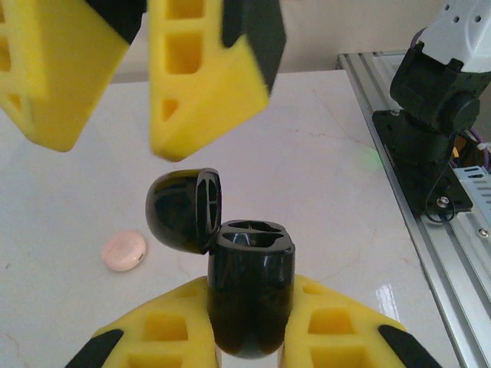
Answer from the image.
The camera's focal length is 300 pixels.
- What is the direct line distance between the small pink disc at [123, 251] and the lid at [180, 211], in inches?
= 12
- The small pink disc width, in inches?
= 2
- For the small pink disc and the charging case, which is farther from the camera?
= small pink disc
